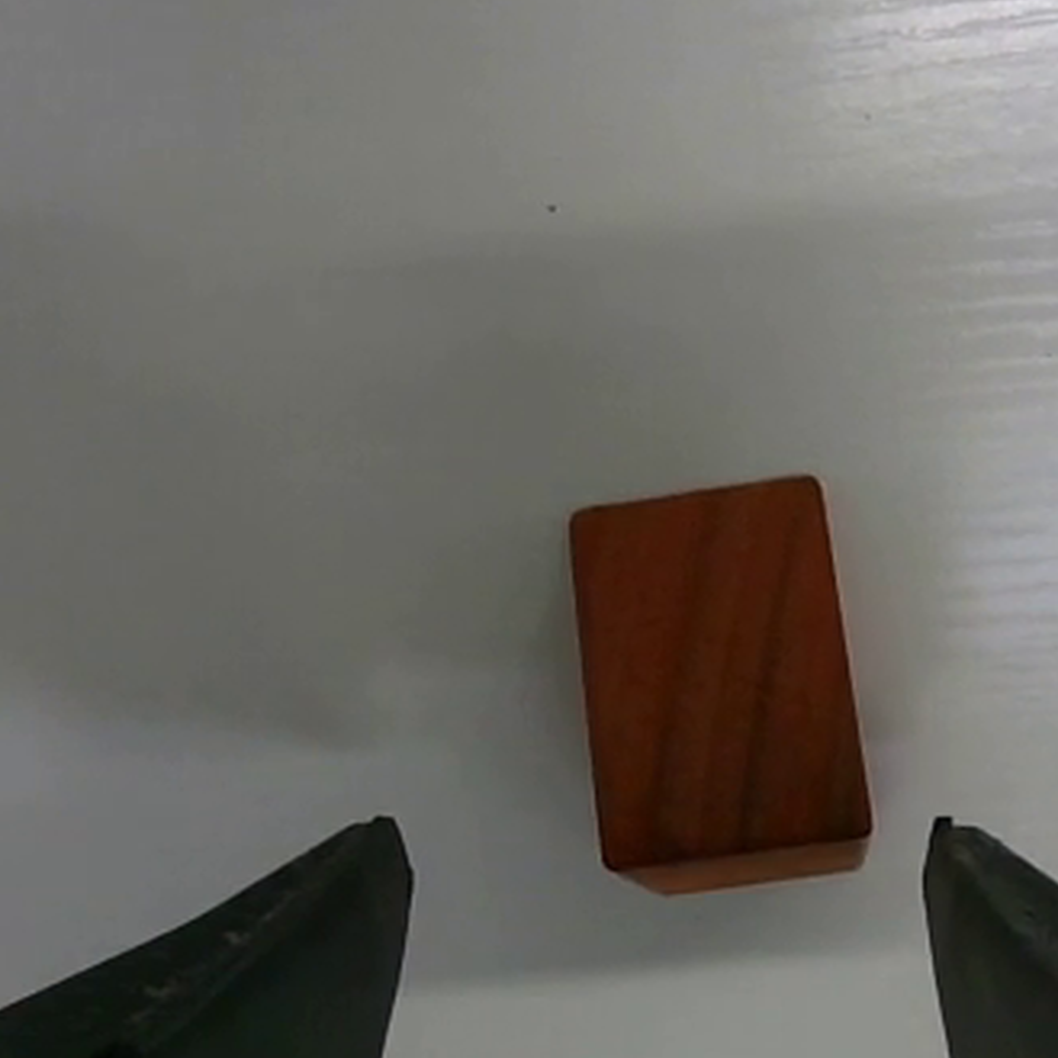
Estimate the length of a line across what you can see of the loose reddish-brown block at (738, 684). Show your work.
Real span ≈ 2.9 cm
Endpoints: (585, 707), (850, 669)
Span in the image = √((850 − 585)² + (707 − 669)²) = 268 px
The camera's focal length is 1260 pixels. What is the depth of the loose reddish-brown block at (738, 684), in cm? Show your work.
Distance = focal length × real span ÷ span in the image = 1260 × 2.9 ÷ 268 = 13.6 cm
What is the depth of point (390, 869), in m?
0.143
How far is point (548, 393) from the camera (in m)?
0.137
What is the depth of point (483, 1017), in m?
0.187
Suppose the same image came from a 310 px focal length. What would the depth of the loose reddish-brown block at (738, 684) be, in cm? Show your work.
Distance = focal length × real span ÷ span in the image = 310 × 2.9 ÷ 268 = 3.4 cm
